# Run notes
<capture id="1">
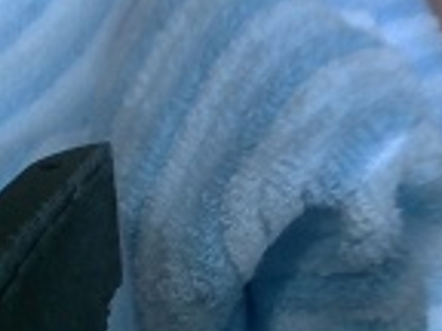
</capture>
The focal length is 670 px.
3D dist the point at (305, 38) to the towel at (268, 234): 4.1 cm
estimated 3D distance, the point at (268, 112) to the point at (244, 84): 0.9 cm
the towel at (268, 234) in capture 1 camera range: 12.5 cm
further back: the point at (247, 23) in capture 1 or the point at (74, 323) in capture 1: The point at (247, 23) in capture 1
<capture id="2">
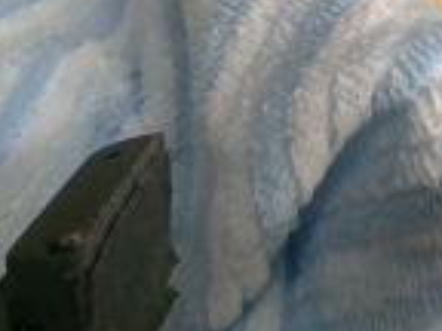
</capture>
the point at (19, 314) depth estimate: 7.1 cm
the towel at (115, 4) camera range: 17.0 cm
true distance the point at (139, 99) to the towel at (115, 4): 2.8 cm
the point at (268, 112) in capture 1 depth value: 13.0 cm
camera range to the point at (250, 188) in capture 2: 10.3 cm
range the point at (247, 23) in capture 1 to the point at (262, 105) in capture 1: 2.0 cm
